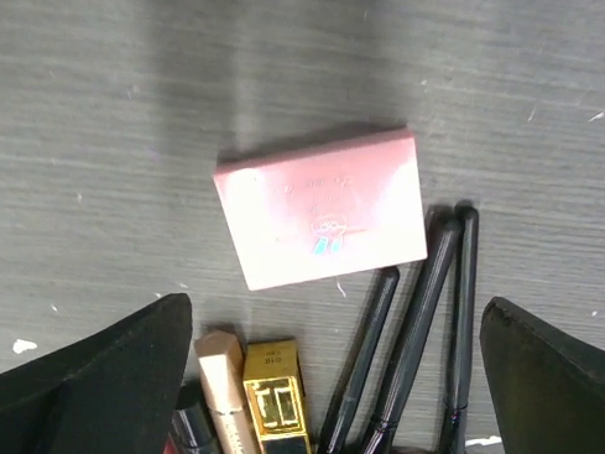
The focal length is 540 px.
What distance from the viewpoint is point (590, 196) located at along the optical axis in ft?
0.689

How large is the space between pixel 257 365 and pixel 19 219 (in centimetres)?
11.1

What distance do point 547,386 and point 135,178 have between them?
161mm

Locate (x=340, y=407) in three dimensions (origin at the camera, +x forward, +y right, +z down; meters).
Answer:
(0.253, 0.019, 0.086)

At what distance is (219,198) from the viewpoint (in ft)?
0.689

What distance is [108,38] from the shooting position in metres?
0.182

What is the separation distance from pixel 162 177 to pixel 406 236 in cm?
9.5

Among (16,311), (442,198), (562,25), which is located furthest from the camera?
(16,311)

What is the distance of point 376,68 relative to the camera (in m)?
0.186

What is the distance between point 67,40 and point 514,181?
0.551ft

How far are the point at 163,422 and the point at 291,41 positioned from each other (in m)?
0.125

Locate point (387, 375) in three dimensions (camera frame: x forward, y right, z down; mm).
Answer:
(243, 40, 69)

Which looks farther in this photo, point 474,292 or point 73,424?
point 474,292

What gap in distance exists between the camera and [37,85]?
0.621 ft

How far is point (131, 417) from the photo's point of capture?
0.110 m

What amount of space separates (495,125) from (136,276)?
15.5cm

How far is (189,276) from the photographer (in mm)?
227

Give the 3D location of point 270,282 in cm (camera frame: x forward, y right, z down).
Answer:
(21.3, -1.2, 2.2)

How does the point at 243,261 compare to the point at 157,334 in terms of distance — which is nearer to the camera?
the point at 157,334

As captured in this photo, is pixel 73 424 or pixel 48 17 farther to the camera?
pixel 48 17

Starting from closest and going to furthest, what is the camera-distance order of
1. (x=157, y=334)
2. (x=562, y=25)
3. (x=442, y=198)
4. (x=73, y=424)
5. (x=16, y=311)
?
(x=73, y=424) → (x=157, y=334) → (x=562, y=25) → (x=442, y=198) → (x=16, y=311)

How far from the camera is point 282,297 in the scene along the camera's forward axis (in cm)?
23.2

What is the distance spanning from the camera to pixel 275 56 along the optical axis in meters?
0.184
